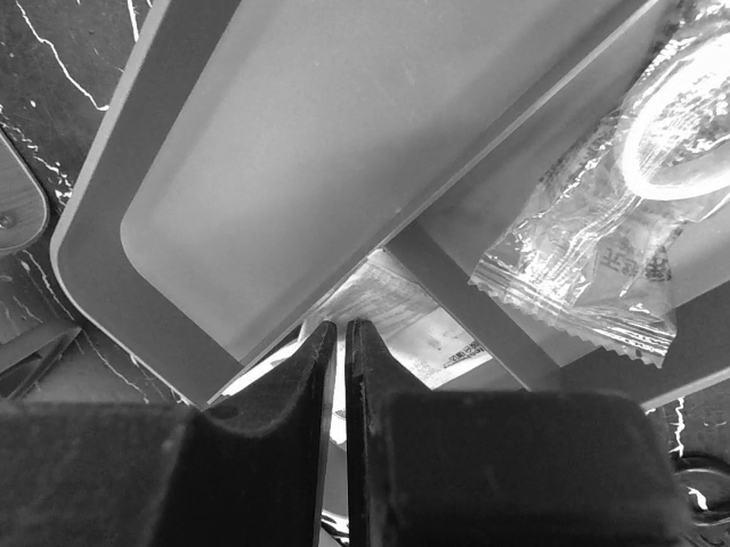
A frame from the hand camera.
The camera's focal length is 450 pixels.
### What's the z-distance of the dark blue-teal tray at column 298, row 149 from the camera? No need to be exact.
14 cm

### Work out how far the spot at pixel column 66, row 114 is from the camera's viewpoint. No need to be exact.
16 cm

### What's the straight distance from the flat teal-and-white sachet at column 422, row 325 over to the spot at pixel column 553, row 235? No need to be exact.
6 cm

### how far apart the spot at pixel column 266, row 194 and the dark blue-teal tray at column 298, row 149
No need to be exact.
2 cm

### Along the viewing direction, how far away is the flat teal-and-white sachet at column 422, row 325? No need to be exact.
15 cm

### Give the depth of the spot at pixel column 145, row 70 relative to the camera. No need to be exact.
11 cm

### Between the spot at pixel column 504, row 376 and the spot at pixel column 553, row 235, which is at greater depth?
The spot at pixel column 504, row 376

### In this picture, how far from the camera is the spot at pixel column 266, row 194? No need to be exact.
15 cm

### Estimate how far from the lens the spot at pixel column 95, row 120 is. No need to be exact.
16 cm

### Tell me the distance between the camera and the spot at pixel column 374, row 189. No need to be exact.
14 cm

